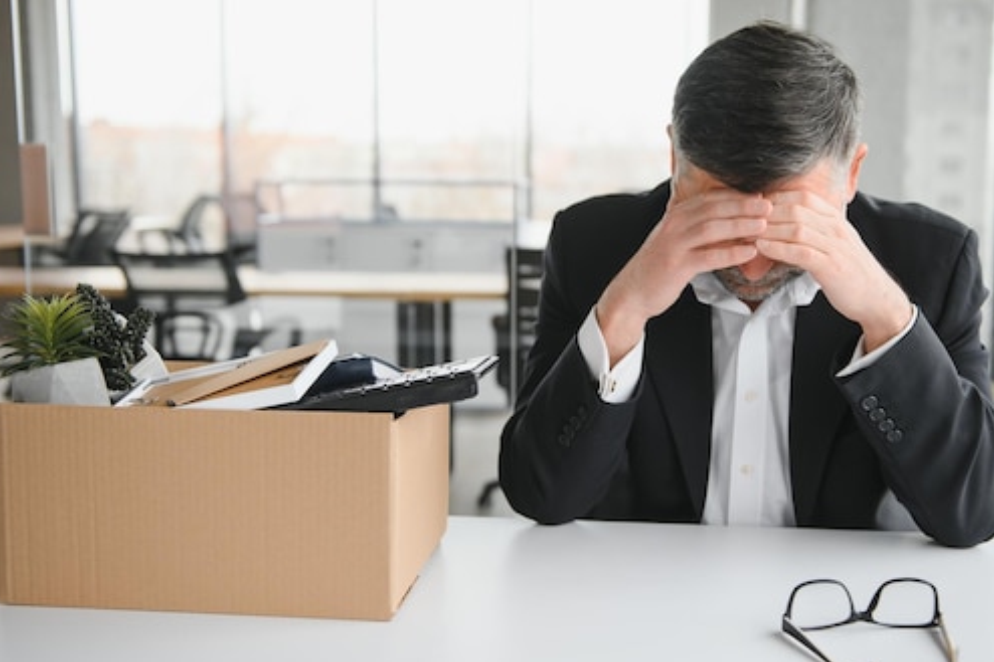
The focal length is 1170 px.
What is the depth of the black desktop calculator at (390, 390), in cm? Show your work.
Edge pixels: (276, 408), (496, 362)
True size ≈ 22.9 cm
Size in the image = √((496 - 276)² + (408 - 362)²) = 225 px
Depth = focal length · true size / size in the image = 1170 · 22.9 / 225 = 119.1 cm
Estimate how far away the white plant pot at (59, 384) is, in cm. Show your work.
Edge pixels: (9, 381), (105, 381)
True size ≈ 10.1 cm
Size in the image = 105 - 9 = 96 px
Depth = focal length · true size / size in the image = 1170 · 10.1 / 96 = 123.1 cm
